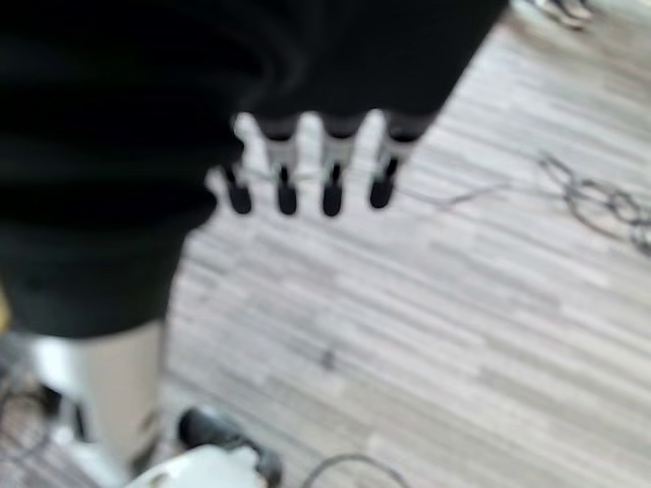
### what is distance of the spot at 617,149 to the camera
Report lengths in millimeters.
1025

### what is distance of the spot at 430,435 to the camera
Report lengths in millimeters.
572

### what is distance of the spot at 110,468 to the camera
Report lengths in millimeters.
169

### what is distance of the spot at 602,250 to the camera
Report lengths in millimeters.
813

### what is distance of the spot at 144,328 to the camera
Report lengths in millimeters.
135

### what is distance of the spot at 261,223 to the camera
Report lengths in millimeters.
786

